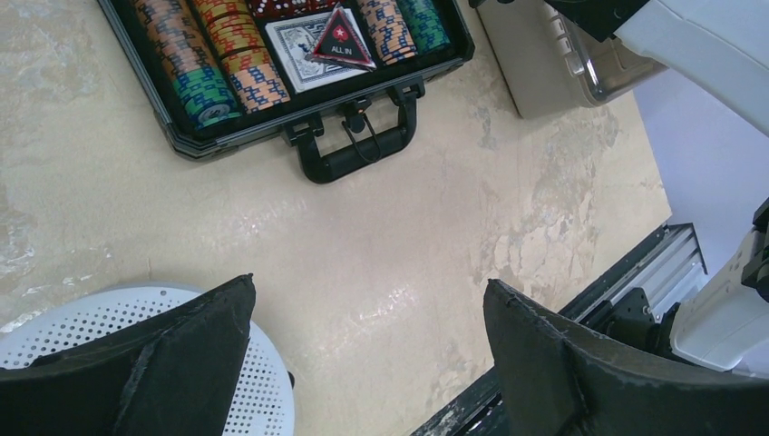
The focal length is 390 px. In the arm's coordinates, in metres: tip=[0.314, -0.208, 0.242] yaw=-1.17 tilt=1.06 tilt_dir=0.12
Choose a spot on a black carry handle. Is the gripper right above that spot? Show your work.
Black carry handle: pixel (324, 168)
Going straight down, the gripper lands at: (266, 282)
Gap right in the image ≈ 0.042 m
Gap up in the image ≈ 0.105 m
Image right, in the arm's axes = (cos(yaw), sin(yaw)) = (cos(-1.17), sin(-1.17)) = (0.390, -0.921)
Image up, in the arm's axes = (-sin(yaw), cos(yaw)) = (0.921, 0.390)
Move = gap right × image right + gap up × image up = 0.042 × (0.390, -0.921) + 0.105 × (0.921, 0.390) = (0.113, 0.002) m
Target = tip + move = (0.314, -0.208) + (0.113, 0.002) = (0.427, -0.206) m
Distance to move = √(0.113² + 0.002²) = 0.113 m
Lined up (within 0.02 m)? 0.113 ≥ 0.02, so no
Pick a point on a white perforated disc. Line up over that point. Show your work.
White perforated disc: pixel (100, 313)
Going straight down, the gripper lands at: (266, 282)
Gap right in the image ≈ -0.110 m
Gap up in the image ≈ -0.019 m
Image right, in the arm's axes = (cos(yaw), sin(yaw)) = (cos(-1.17), sin(-1.17)) = (0.390, -0.921)
Image up, in the arm's axes = (-sin(yaw), cos(yaw)) = (0.921, 0.390)
Move = gap right × image right + gap up × image up = -0.110 × (0.390, -0.921) + (-0.019) × (0.921, 0.390) = (-0.060, 0.094) m
Target = tip + move = (0.314, -0.208) + (-0.060, 0.094) = (0.254, -0.114) m
Distance to move = √((-0.060)² + 0.094²) = 0.112 m
Lined up already (within 0.02 m)? 0.112 ≥ 0.02, so no
